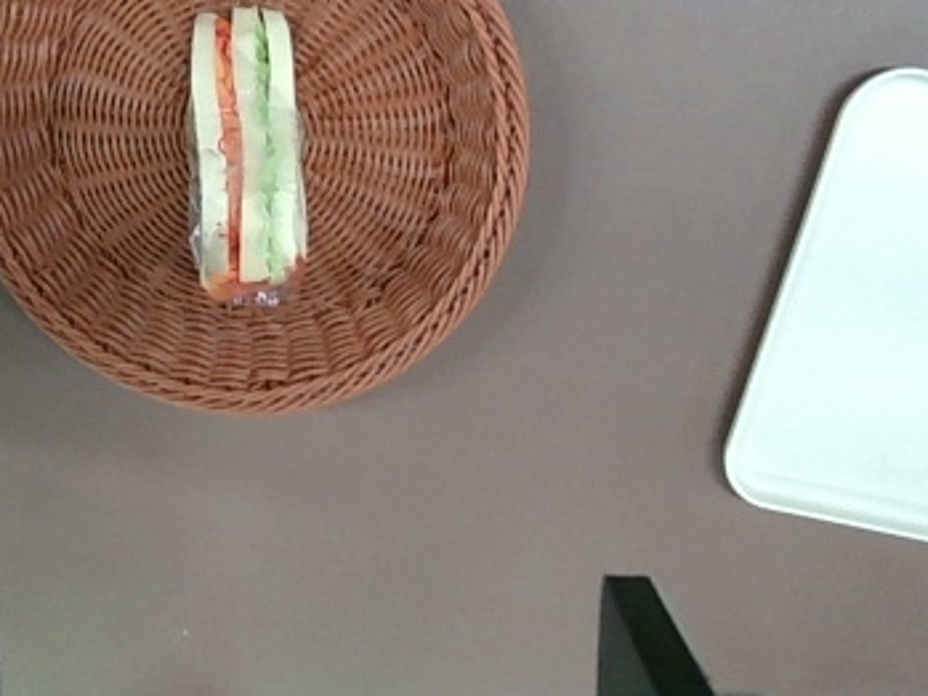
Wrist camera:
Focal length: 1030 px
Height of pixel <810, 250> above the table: 0.0 centimetres.
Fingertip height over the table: 42.4 centimetres.
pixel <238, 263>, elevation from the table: 12.1 centimetres.
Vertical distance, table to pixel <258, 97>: 6.8 centimetres.
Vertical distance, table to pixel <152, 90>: 1.5 centimetres.
